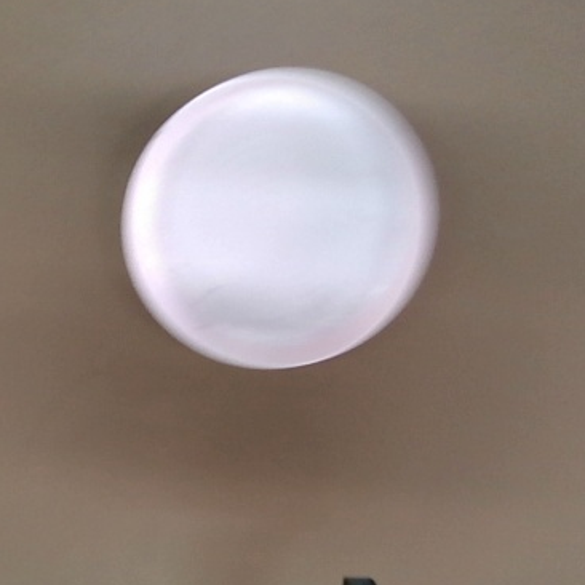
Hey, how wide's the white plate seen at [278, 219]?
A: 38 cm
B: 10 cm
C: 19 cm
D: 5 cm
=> C: 19 cm
